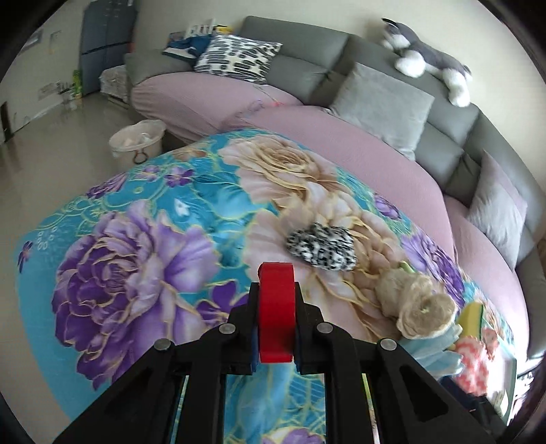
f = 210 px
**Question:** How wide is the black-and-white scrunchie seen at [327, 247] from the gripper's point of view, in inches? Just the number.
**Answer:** 1.8

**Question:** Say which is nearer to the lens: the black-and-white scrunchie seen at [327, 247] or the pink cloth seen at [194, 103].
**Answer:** black-and-white scrunchie

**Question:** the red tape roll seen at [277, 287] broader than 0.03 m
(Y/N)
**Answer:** N

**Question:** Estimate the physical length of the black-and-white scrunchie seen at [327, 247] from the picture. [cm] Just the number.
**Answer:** 8.2

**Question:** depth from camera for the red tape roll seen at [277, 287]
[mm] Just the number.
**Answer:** 86

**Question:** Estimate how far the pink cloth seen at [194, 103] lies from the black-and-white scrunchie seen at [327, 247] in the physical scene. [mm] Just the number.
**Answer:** 700

